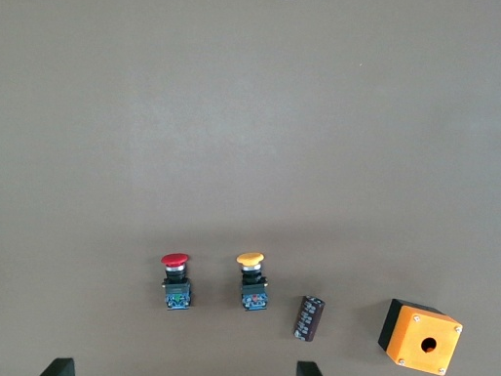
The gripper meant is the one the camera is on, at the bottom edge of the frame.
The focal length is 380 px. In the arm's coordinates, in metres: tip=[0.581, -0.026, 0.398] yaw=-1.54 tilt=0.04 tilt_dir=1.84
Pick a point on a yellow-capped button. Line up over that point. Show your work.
Yellow-capped button: pixel (249, 260)
Where the gripper would land: (214, 239)
Gap right in the picture ≈ 0.050 m
Gap up in the picture ≈ -0.026 m
Picture right, in the arm's axes = (cos(yaw), sin(yaw)) = (cos(-1.54), sin(-1.54)) = (0.031, -1.000)
Picture up, in the arm's axes = (-sin(yaw), cos(yaw)) = (1.000, 0.031)
Move = gap right × picture right + gap up × picture up = 0.050 × (0.031, -1.000) + (-0.026) × (1.000, 0.031) = (-0.024, -0.051) m
New position = tip + move = (0.581, -0.026) + (-0.024, -0.051) = (0.557, -0.077) m
Distance to move = √((-0.024)² + (-0.051)²) = 0.056 m
Lined up already (within 0.02 m)? 0.056 ≥ 0.02, so no
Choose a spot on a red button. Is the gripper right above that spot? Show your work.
Red button: pixel (175, 260)
Where the gripper would land: (214, 239)
Gap right in the picture ≈ -0.054 m
Gap up in the picture ≈ -0.025 m
Picture right, in the arm's axes = (cos(yaw), sin(yaw)) = (cos(-1.54), sin(-1.54)) = (0.031, -1.000)
Picture up, in the arm's axes = (-sin(yaw), cos(yaw)) = (1.000, 0.031)
Move = gap right × picture right + gap up × picture up = -0.054 × (0.031, -1.000) + (-0.025) × (1.000, 0.031) = (-0.027, 0.053) m
New position = tip + move = (0.581, -0.026) + (-0.027, 0.053) = (0.554, 0.027) m
Distance to move = √((-0.027)² + 0.053²) = 0.059 m
Lined up (within 0.02 m)? 0.059 ≥ 0.02, so no
